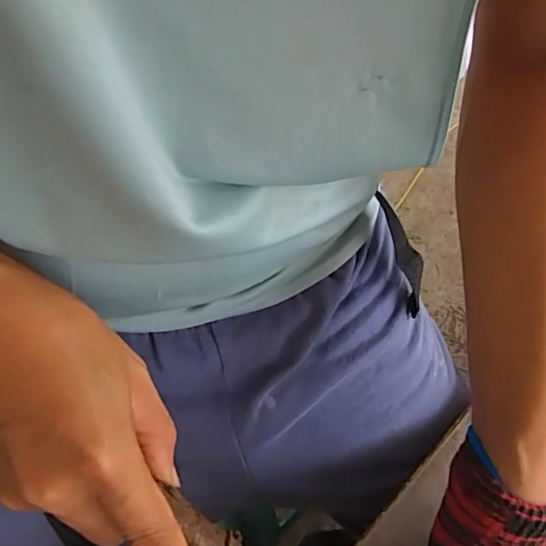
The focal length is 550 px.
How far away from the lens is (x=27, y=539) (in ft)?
1.391

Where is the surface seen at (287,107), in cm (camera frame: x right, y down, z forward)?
(0.8, -6.7, 23.0)

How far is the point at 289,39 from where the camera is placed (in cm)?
21.2

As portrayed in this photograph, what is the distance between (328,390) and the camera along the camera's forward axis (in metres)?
0.398

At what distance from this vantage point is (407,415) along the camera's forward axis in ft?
1.367

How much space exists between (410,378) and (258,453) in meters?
0.130

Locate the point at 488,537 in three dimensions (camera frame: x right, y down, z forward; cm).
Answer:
(10.8, 13.2, 25.4)

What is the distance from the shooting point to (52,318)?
253mm

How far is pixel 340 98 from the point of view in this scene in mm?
230

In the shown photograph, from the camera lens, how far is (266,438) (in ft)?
1.315

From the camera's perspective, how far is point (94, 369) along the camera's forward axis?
248 millimetres

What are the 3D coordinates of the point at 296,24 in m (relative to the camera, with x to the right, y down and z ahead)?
(0.011, -0.091, 0.208)

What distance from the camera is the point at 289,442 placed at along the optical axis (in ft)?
1.344
